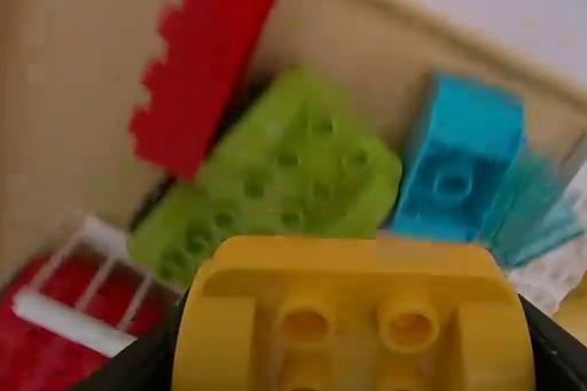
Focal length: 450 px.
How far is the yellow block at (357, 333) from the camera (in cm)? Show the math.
Physical span: about 5.3 cm
Edges: (179, 333), (527, 333)
Span in pixels = 527 - 179 = 348 px
Distance = focal length * physical span / span in pixels = 450 * 5.3 / 348 = 6.9 cm
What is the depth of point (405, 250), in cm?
7.9
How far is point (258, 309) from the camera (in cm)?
7.2
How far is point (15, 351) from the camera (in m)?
0.175
